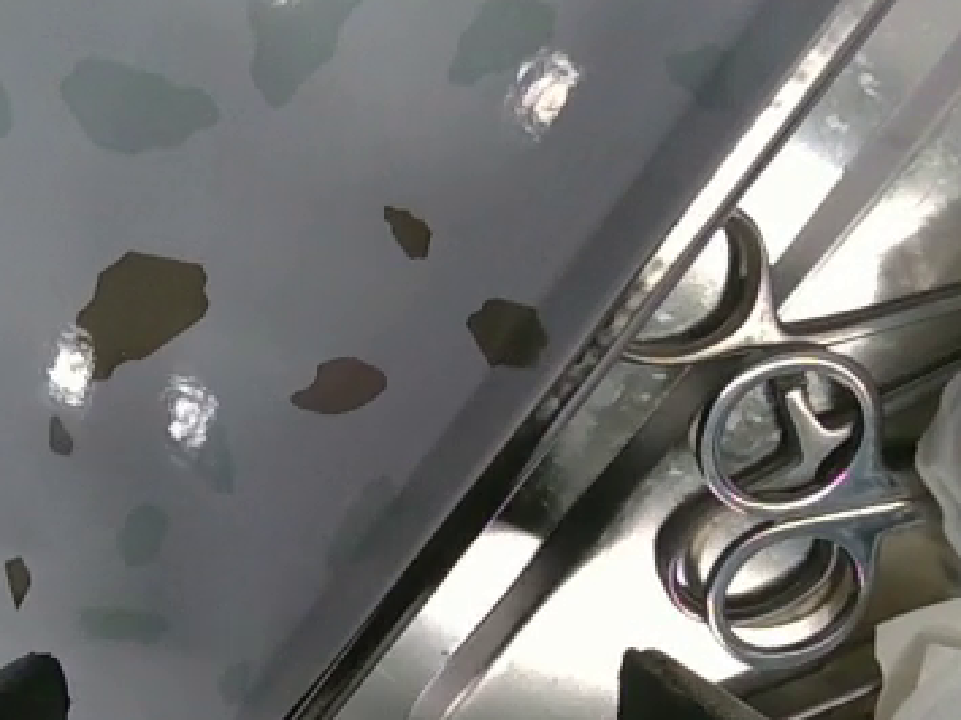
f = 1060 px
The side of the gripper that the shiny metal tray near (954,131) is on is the right.
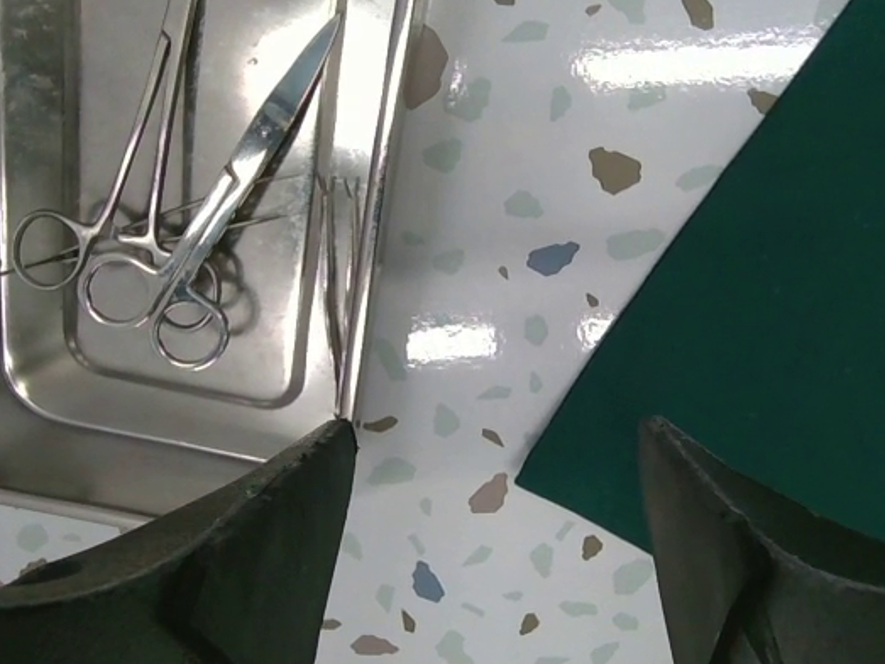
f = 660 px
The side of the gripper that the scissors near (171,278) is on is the left.
